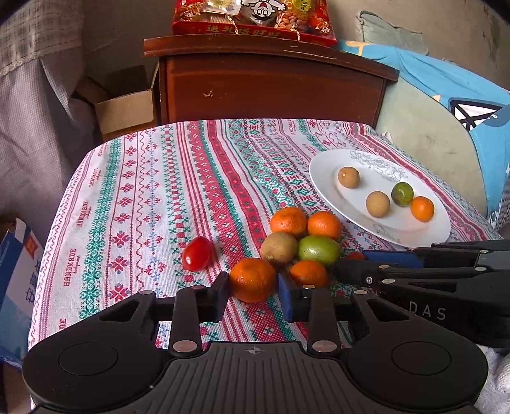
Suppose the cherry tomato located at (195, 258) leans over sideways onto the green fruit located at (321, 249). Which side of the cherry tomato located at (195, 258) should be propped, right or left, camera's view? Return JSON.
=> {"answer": "right"}
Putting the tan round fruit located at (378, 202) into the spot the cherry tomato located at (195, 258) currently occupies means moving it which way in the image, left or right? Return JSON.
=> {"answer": "left"}
